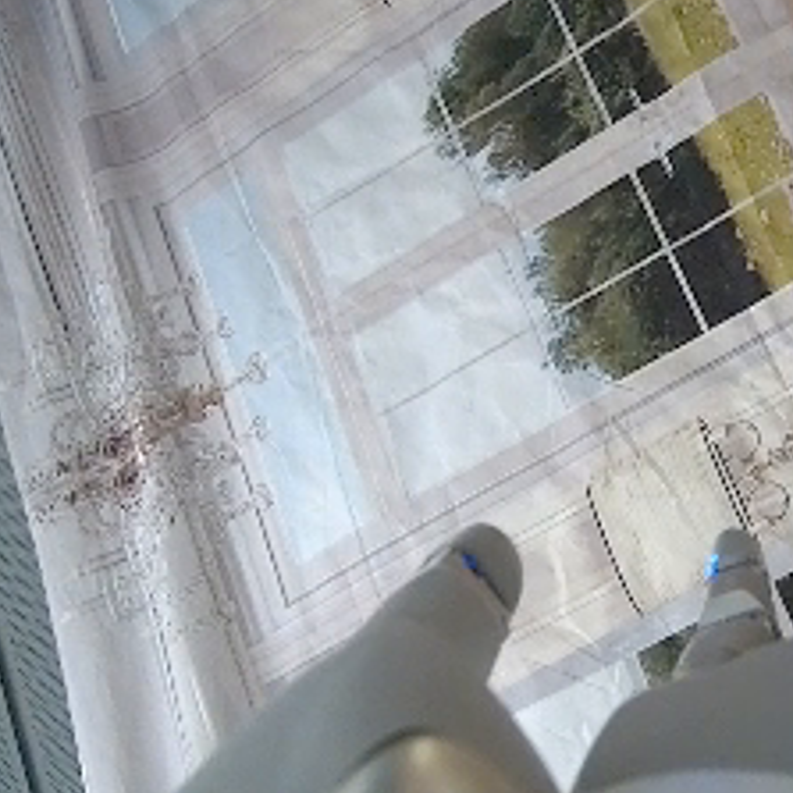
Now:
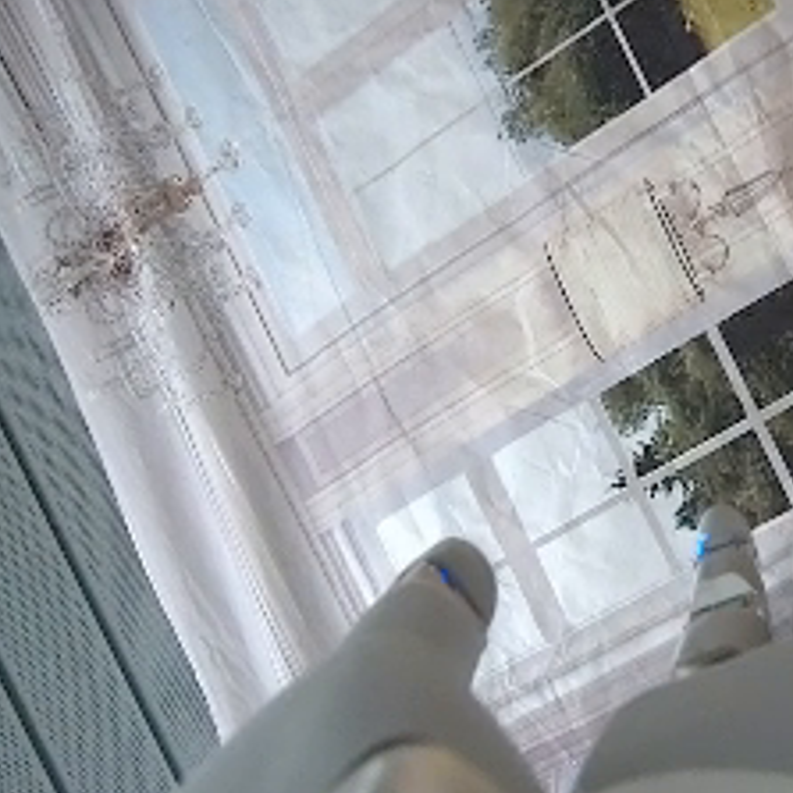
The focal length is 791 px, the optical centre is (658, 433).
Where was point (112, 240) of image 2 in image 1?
[120, 446]
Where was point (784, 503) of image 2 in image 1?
out of view
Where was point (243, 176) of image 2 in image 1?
[268, 388]
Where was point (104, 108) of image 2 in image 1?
[136, 313]
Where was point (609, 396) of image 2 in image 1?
[648, 657]
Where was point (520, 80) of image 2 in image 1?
[570, 309]
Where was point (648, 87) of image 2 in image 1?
[706, 323]
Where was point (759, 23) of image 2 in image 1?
out of view
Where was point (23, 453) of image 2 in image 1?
out of view
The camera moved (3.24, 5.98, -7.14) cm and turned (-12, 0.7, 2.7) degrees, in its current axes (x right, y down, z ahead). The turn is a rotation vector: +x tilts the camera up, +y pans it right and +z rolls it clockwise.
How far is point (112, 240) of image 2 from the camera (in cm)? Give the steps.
Match in image 1: (120, 446)
Lens distortion: small, but non-square pixels can throw off triangulation
Depth by eye ≈ 80.7 cm
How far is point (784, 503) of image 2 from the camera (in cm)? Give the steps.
Match in image 1: out of view, so can't triangulate
Depth by eye ≈ 69.7 cm
